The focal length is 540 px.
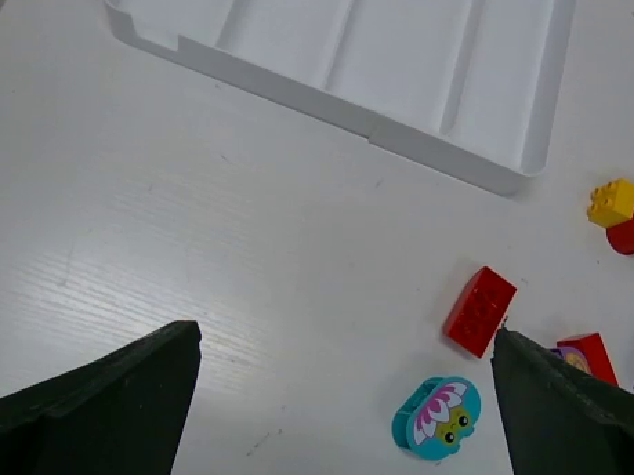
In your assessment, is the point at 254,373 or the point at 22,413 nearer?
the point at 22,413

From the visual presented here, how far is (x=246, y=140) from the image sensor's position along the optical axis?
1.347ft

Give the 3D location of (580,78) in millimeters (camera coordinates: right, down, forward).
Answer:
(245, -149, 494)

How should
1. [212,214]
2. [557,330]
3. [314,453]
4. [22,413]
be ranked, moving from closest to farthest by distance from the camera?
[22,413]
[314,453]
[212,214]
[557,330]

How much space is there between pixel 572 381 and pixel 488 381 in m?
0.327

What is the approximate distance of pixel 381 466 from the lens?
36.9cm

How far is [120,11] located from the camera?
1.279 ft

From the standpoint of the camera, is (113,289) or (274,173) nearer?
(113,289)

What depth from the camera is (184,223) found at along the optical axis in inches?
15.19

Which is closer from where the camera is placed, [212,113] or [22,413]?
[22,413]

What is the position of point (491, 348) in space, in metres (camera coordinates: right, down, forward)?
(0.134, 0.086, 0.405)

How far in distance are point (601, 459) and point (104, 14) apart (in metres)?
0.434

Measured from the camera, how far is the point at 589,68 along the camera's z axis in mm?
498

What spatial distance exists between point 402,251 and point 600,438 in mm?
340

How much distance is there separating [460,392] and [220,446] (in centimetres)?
16.5

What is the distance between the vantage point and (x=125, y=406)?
0.107 metres

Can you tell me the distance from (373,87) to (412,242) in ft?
0.422

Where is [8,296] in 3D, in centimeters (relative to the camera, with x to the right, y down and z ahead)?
(-19.2, 3.7, 35.2)

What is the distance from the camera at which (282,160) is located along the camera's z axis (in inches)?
16.22

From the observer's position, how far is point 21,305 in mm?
352

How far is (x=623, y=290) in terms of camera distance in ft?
1.463

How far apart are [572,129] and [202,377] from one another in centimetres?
37.9

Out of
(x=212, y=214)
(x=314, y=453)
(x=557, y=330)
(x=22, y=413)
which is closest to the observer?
(x=22, y=413)
